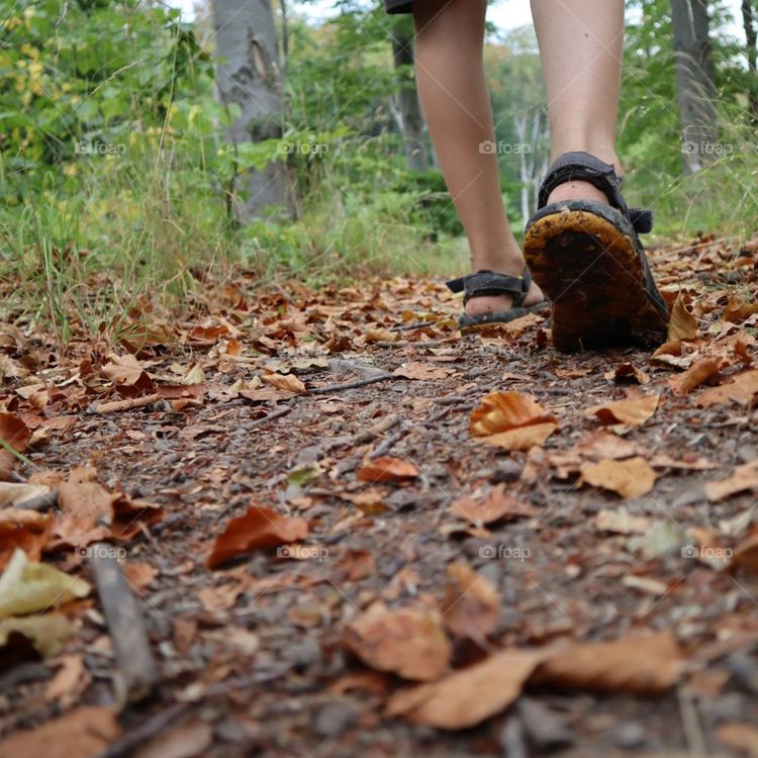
Work out how far the orange leaf at <468, 692> is from the twig on ground at <124, 632>.
a) 36.4 cm
b) 16.7 cm
b
From the camera's point of view, which is nearer: the twig on ground at <124, 632> or the surface at <538, 702>?
a) the twig on ground at <124, 632>
b) the surface at <538, 702>
b
the camera and the orange leaf at <468, 692> more than 100 cm apart?
a) No
b) Yes
a
Depth to the surface at <38, 702>, please.
a) 49.7 cm
b) 34.6 cm
c) 24.0 cm
a
